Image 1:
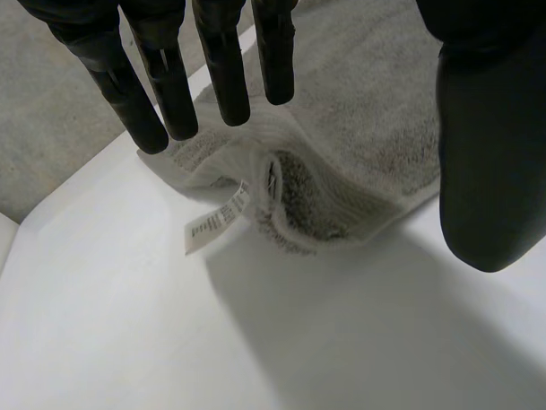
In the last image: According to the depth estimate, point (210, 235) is 0.24 m from the camera.
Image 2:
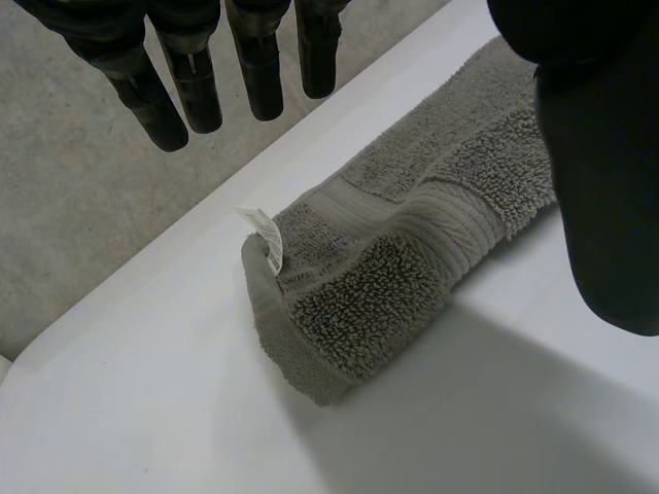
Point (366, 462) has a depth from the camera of 0.14 m.
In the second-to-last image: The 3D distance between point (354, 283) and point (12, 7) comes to 0.64 m.
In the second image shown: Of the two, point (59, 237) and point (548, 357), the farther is point (59, 237).
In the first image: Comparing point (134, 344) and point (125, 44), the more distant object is point (125, 44).
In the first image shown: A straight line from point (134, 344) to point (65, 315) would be 0.11 m long.
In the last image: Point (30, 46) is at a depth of 0.49 m.
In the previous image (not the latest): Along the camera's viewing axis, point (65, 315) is 0.28 m out.
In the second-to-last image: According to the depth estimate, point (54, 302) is 0.31 m from the camera.
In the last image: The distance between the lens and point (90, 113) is 0.53 m.
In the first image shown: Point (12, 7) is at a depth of 0.52 m.
